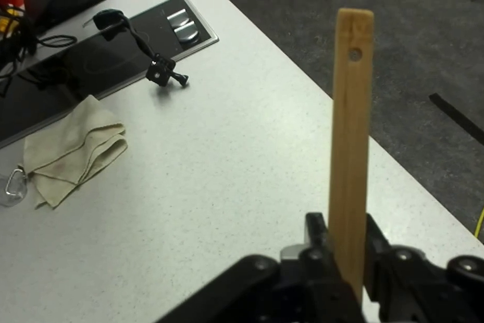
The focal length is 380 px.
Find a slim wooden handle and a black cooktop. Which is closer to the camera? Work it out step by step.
Slim wooden handle: at (353, 58), depth ≈ 14.2 cm
Black cooktop: at (91, 69), depth ≈ 75.7 cm
Compare the depths: 14.2 < 75.7
Answer: slim wooden handle
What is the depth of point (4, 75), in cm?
87.5
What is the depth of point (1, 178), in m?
0.560
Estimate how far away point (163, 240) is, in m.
0.411
